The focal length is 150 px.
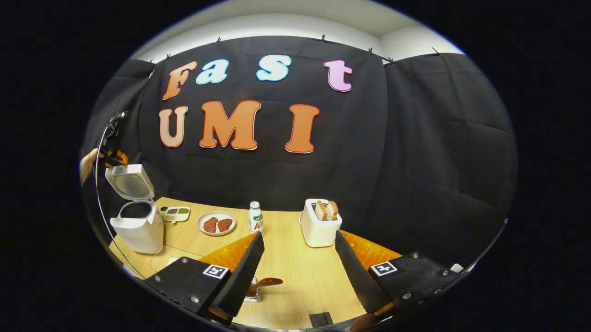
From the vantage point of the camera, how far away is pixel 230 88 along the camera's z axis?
63.1 centimetres

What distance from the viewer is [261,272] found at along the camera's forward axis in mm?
366

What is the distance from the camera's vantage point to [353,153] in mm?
798

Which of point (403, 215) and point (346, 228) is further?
point (346, 228)

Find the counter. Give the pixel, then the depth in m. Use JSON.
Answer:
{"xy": [304, 276], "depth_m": 0.359}

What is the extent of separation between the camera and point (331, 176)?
2.750 feet

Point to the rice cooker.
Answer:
(138, 221)

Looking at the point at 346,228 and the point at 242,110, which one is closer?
the point at 242,110

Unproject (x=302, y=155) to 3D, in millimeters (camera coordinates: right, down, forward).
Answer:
(32, -82, 785)

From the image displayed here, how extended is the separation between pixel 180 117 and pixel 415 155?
134.7 cm

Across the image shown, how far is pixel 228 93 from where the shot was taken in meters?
0.640

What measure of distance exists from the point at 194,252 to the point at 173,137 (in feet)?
2.513

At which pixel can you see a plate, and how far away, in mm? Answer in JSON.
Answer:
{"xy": [216, 223], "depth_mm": 598}

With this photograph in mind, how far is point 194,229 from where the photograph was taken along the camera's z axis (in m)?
0.524

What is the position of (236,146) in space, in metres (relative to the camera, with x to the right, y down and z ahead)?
(-0.322, -0.133, 0.741)

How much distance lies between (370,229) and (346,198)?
0.294 meters

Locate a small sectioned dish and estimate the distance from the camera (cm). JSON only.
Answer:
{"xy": [177, 213], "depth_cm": 59.8}

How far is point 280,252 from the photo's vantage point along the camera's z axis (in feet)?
1.578

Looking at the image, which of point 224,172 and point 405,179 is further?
point 224,172

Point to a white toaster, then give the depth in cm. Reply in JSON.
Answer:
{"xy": [321, 223], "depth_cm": 47.1}

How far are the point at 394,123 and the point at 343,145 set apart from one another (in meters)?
0.372

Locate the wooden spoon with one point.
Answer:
(265, 282)

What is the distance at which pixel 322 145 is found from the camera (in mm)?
776
